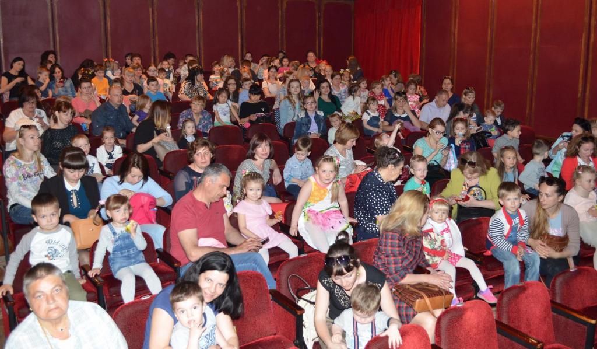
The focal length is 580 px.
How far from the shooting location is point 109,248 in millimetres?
4004

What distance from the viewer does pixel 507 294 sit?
3.35m

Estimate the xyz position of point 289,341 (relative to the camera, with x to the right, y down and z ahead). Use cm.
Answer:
(-5, 96, 332)

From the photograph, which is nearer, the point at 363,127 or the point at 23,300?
the point at 23,300

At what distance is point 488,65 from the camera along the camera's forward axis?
11305mm

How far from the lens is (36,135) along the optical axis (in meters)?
4.95

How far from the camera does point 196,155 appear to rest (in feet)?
16.6

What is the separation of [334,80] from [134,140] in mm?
3985

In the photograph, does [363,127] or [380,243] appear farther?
[363,127]

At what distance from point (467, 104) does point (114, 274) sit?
5.14 metres

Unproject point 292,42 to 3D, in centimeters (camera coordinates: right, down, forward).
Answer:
(-16, -336, 1470)

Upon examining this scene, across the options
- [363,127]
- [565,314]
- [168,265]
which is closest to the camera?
[565,314]

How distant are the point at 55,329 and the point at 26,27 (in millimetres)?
11173

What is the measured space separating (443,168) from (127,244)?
142 inches

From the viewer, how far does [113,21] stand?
12812 millimetres

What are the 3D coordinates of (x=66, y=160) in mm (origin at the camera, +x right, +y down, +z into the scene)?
(-1838, -108, 4566)

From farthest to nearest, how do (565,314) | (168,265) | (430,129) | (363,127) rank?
(363,127)
(430,129)
(168,265)
(565,314)

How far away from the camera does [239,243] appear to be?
4.37 meters

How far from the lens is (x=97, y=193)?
478cm

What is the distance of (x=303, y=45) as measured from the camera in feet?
48.9

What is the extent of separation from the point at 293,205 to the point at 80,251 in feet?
5.72

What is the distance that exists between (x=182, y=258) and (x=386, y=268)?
1412mm

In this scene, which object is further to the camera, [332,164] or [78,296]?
[332,164]
